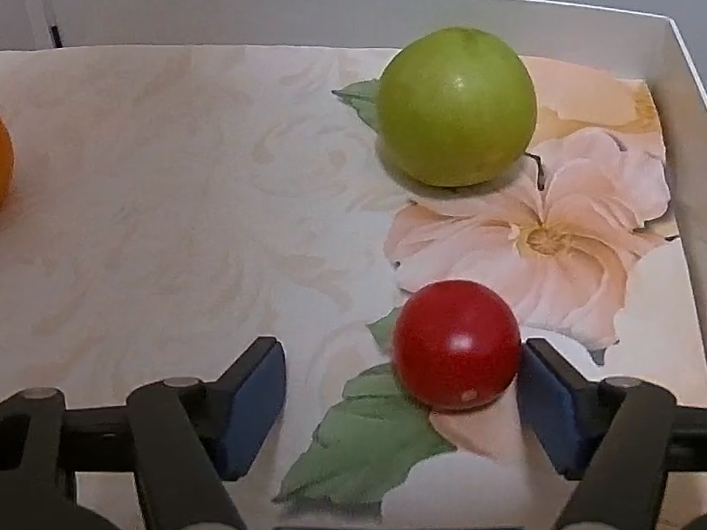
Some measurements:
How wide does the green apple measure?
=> 51 mm
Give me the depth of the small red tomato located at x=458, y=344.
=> 147 mm
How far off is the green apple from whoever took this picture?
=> 194 mm
